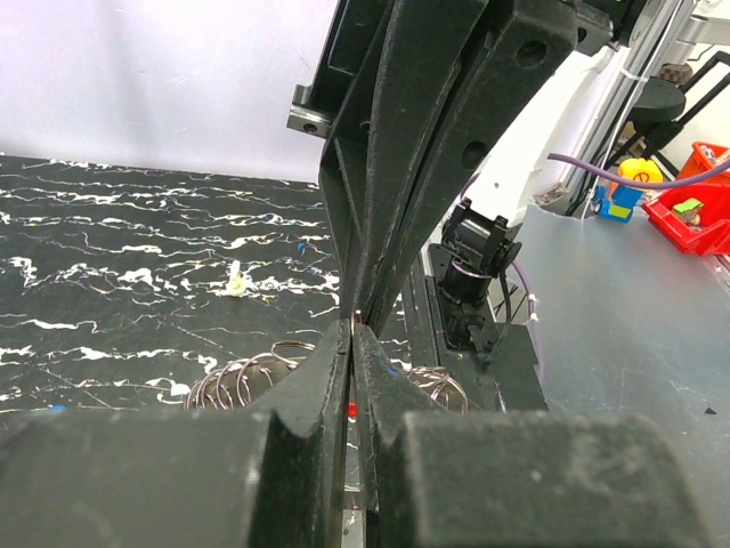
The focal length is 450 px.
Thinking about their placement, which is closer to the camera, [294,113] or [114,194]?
[294,113]

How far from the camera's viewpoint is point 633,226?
2.700 ft

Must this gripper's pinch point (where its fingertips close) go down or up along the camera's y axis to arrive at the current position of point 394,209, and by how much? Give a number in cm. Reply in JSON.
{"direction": "up", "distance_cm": 4.0}

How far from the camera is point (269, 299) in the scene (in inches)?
22.66

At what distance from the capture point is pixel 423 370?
52.9cm

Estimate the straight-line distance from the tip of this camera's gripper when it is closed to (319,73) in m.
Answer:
0.097

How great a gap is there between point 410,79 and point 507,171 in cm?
38.5

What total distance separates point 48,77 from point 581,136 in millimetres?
874

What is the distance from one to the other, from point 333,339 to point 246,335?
424 mm

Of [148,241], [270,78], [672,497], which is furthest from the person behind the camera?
[270,78]

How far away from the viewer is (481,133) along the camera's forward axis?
138 mm

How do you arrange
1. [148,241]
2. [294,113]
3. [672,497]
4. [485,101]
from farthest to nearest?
[148,241]
[294,113]
[485,101]
[672,497]

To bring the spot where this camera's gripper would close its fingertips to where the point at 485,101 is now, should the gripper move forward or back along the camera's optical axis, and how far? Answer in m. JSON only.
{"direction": "back", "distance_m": 0.019}

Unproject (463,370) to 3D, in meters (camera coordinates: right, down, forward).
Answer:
(0.129, 0.112, 0.538)

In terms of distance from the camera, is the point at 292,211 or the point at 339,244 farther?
the point at 292,211

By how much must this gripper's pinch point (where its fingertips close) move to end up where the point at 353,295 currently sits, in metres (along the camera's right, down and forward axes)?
(0.001, -0.012, 0.012)

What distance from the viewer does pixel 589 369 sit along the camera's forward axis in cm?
56.1

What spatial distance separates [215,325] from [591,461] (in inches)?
21.20

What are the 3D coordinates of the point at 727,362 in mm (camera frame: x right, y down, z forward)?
(505, 116, 602)

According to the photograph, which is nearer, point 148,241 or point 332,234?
point 332,234

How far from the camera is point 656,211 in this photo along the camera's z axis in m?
0.807

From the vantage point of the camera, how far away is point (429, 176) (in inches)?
5.65

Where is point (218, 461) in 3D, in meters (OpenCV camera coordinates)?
(-0.011, 0.014, 0.035)

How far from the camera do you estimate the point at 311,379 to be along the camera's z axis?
9.4 cm

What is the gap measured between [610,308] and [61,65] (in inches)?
35.59

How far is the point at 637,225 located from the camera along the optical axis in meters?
0.828

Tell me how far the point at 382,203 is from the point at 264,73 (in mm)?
627
